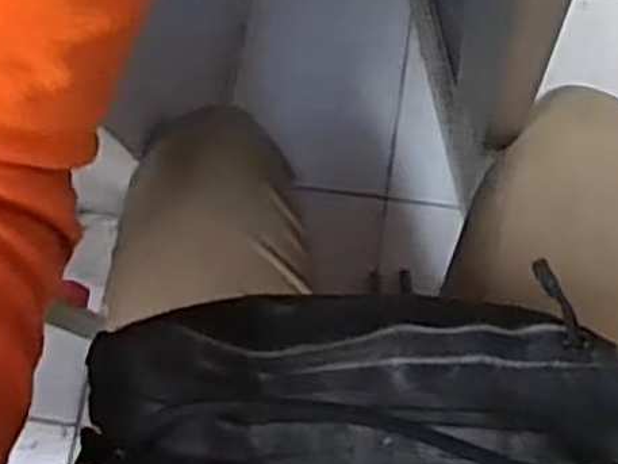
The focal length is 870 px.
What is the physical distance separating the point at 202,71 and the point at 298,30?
13.8 centimetres

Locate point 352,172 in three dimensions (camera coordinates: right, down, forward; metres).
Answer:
(0.051, -0.069, 1.014)

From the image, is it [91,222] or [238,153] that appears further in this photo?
[91,222]

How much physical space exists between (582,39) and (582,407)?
2.601 ft

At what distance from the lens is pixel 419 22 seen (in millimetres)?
1040

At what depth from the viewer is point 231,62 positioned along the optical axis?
104.3 cm

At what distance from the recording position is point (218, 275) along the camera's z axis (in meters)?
0.69

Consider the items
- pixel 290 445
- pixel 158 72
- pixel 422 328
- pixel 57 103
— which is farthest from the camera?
pixel 158 72

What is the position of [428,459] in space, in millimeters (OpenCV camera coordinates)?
(48, 91, 349)

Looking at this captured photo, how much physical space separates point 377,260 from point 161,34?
0.34 metres

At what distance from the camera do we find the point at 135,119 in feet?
3.03

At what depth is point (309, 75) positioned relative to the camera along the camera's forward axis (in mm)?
1043

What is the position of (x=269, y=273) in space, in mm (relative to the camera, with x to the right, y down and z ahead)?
(-30, 33, 698)

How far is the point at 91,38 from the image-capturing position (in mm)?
282

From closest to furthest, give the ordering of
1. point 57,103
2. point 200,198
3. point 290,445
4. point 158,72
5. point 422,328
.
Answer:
point 57,103 → point 290,445 → point 422,328 → point 200,198 → point 158,72

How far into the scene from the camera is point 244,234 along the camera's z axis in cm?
70.5

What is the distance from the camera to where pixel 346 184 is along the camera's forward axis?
1013 mm

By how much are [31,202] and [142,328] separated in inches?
2.69

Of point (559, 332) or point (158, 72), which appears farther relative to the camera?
point (158, 72)

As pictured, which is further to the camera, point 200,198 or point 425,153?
point 425,153

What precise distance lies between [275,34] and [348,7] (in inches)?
3.72

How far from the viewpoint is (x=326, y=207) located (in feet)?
3.31

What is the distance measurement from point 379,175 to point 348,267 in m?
0.12
